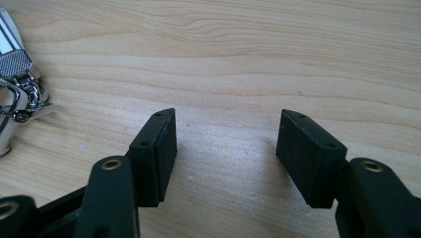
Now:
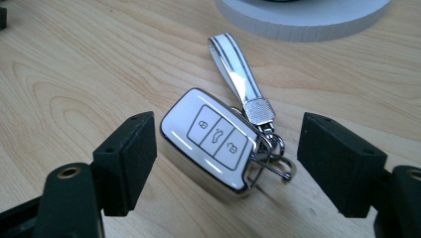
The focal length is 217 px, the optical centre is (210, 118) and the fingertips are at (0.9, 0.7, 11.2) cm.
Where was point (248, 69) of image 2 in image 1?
[4, 24]
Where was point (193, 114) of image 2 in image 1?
out of view
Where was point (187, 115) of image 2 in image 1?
out of view
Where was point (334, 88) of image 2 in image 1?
[118, 30]
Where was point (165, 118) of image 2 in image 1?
out of view
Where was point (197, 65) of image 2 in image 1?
out of view
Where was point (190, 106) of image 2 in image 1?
out of view
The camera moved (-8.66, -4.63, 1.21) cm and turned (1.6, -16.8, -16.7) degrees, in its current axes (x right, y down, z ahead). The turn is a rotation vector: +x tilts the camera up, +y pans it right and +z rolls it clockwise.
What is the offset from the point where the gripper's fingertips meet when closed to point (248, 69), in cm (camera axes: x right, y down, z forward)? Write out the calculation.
Same point in image 1: (4, 24)
Lens distortion: small
With the camera's turn undone = (4, 24) rotated by (-1.6, 16.8, 16.7) degrees = (128, 10)
Disparity in x = 128 − 248 = -120 px
Pixels from centre = 128 − 210 = -82 px
Depth = (focal length × move right − pixels from centre × move ahead) / disparity = (217 × (-8.66) − (-82) × 1.21) / (-120) = (-1879.22 − (-99.22)) / (-120) = -1780 / (-120) = 14.8 cm
Right of the camera = (x − centre x) × depth / focal length = (248 − 210) × 14.8 / 217 = 2.6 cm
Down from the camera = (y − centre y) × depth / focal length = (69 − 118) × 14.8 / 217 = -3.3 cm
From the fingertips = (right, down, depth) − fingertips = (2.6, -3.3, 14.8) − (0.9, 0.7, 11.2) = (1.7, -4.0, 3.6) cm
If I closed now, would that point be between the fingertips? no
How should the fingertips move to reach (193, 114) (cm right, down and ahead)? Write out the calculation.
Same point in image 1: out of view, so can't triangulate
Estimated depth ≈ 12.8 cm
Right of the camera = (x − centre x) × depth / focal length = (193 − 210) × 12.8 / 217 = -1.0 cm
Down from the camera = (y − centre y) × depth / focal length = (114 − 118) × 12.8 / 217 = -0.2 cm
From the fingertips = (right, down, depth) − fingertips = (-1.0, -0.2, 12.8) − (0.9, 0.7, 11.2) = (-1.9, -0.9, 1.6) cm
If I closed now, would that point be between the fingertips? no
